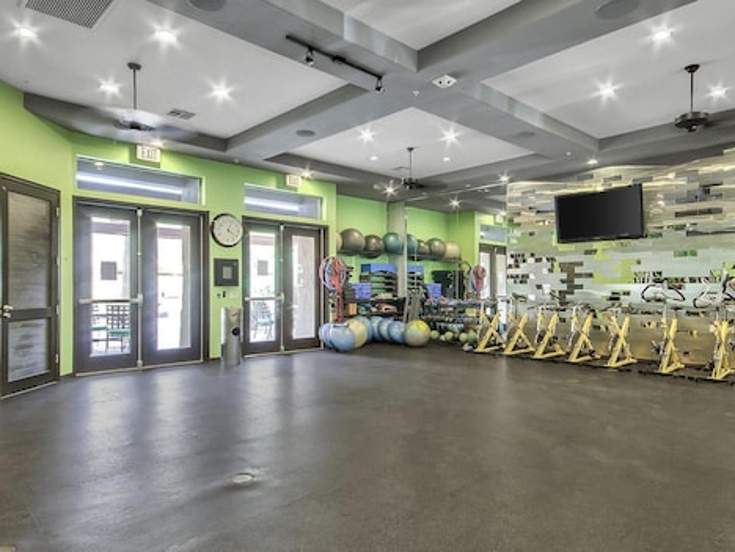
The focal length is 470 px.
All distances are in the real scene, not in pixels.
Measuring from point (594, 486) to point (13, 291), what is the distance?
6456 millimetres

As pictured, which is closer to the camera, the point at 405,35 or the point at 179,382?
the point at 405,35

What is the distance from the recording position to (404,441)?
386cm

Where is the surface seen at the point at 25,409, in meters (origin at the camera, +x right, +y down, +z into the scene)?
(-3.55, 1.39, 5.10)

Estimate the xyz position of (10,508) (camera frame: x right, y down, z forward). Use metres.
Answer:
(-2.05, 1.34, 2.82)

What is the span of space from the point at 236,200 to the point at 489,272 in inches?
266

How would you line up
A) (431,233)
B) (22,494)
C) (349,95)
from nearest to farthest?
(22,494) < (349,95) < (431,233)

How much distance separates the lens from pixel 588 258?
8422 millimetres

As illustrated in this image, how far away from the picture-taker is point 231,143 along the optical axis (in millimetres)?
7685

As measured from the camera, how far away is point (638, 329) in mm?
7804

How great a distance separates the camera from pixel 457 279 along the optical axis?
1201 cm

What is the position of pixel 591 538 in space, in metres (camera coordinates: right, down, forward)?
(1.13, 1.32, 2.35)

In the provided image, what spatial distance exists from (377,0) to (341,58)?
72 cm

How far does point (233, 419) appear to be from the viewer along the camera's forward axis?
4.60 meters

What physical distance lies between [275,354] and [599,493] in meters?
6.85

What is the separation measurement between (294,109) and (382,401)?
157 inches

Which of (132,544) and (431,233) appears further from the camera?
(431,233)

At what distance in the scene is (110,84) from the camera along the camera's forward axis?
563 centimetres

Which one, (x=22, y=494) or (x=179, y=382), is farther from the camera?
(x=179, y=382)

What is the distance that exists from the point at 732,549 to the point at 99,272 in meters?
7.83

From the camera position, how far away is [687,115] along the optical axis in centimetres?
533

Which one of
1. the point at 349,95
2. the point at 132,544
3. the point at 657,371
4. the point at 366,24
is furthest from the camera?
the point at 657,371

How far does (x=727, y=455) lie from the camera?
3454 millimetres
